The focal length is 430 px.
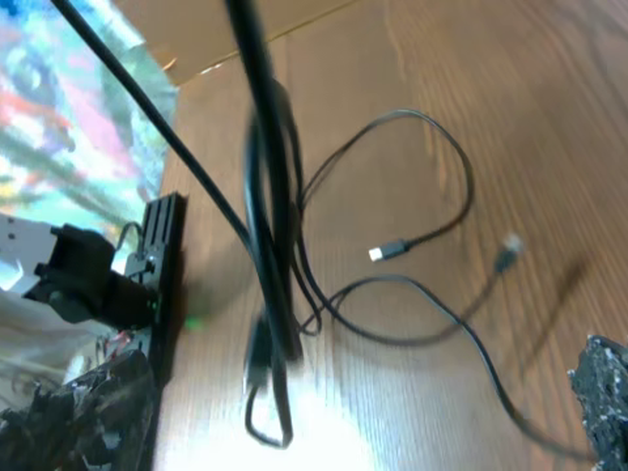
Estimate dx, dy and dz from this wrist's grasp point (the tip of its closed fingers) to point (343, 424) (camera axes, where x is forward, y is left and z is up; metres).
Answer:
(0.311, -0.021, -0.147)

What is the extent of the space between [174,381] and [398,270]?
302mm

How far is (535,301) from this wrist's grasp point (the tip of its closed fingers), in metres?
0.351

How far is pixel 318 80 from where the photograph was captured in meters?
0.720

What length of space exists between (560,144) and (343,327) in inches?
12.49

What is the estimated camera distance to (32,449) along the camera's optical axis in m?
0.066

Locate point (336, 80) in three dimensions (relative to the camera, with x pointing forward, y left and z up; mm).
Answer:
(698, -39, 256)

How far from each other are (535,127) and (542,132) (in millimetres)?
12

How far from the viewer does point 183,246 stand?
2.138ft

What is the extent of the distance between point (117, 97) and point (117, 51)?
114 mm

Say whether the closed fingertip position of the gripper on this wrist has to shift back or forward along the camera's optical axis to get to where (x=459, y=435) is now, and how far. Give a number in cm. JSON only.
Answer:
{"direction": "forward", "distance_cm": 26.0}

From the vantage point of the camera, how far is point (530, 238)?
41.4 cm

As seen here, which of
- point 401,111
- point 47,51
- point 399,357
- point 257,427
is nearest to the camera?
point 399,357

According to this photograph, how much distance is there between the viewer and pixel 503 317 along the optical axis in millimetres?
387

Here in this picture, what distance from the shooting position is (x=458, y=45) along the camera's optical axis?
2.013ft

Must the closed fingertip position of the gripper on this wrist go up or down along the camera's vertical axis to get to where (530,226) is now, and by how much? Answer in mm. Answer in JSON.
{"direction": "up", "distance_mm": 43}

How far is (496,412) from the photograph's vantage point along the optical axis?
1.150ft

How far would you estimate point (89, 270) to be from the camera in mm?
494

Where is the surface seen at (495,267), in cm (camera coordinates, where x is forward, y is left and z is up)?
(41.5, -18.4, -3.2)

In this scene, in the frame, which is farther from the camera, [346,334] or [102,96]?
[102,96]

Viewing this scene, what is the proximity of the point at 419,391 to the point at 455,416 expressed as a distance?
0.039m

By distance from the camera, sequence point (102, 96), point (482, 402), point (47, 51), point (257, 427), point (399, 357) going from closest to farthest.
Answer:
point (482, 402) < point (399, 357) < point (257, 427) < point (47, 51) < point (102, 96)

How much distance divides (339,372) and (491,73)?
1.428 ft

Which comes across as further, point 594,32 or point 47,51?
point 47,51

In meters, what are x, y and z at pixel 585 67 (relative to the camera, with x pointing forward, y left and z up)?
(0.490, -0.335, 0.208)

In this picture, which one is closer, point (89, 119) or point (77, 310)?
point (77, 310)

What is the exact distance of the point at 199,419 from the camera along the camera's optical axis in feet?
1.588
